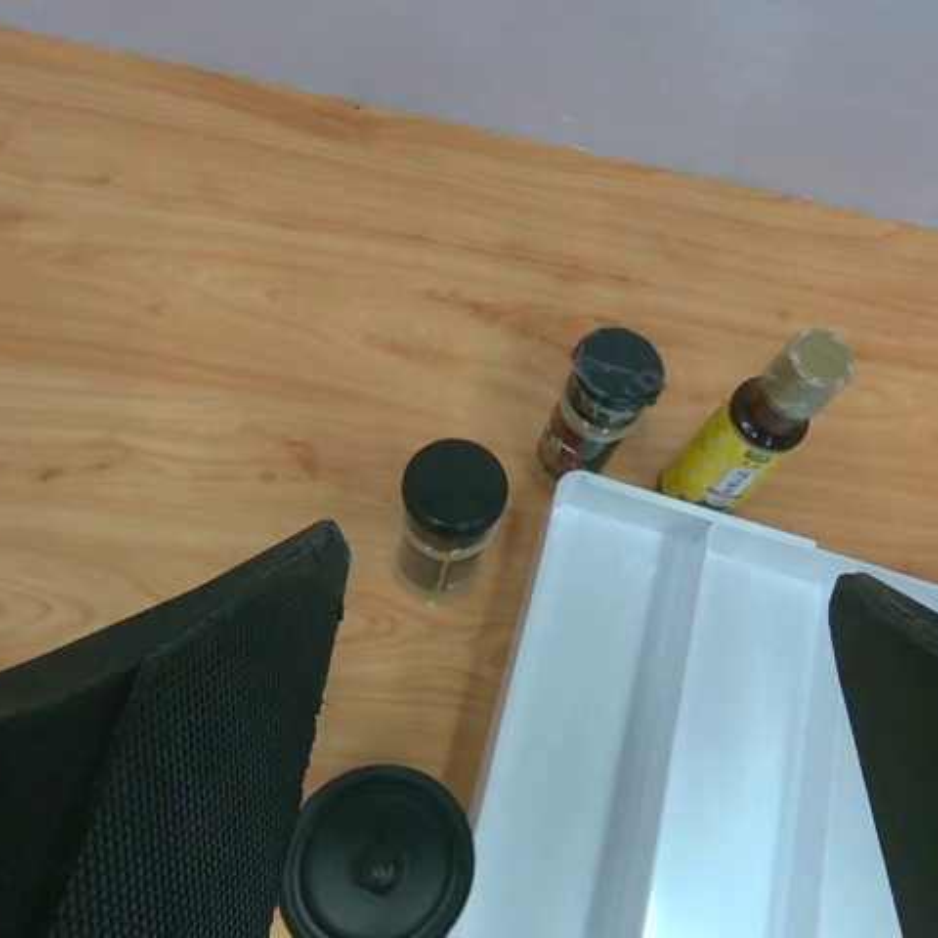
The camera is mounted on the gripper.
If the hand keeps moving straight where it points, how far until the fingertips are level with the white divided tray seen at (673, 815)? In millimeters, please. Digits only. 51
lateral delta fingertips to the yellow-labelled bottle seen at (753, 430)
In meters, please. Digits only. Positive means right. 0.066
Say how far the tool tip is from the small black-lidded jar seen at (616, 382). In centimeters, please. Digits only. 21.7
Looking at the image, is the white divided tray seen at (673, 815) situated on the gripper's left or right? right
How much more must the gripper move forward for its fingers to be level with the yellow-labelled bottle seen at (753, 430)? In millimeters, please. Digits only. 169
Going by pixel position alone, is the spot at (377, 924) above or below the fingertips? below
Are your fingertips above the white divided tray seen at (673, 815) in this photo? yes
